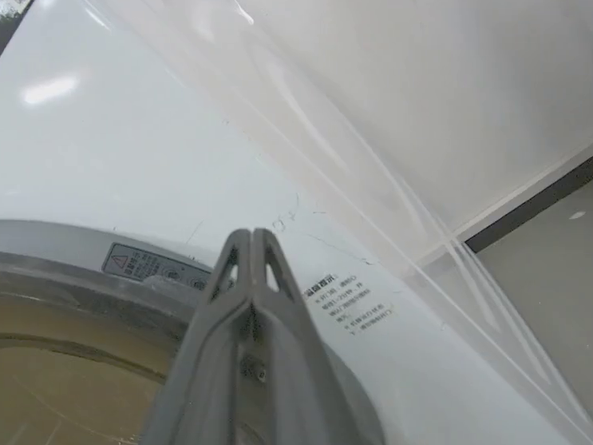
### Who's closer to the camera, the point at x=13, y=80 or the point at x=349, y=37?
point at x=13, y=80

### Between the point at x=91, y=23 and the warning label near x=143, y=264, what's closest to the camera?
point at x=91, y=23

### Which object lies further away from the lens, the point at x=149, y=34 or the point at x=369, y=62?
point at x=369, y=62

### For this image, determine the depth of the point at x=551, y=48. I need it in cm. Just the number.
63.9

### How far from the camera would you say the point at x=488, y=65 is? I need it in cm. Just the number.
65.0

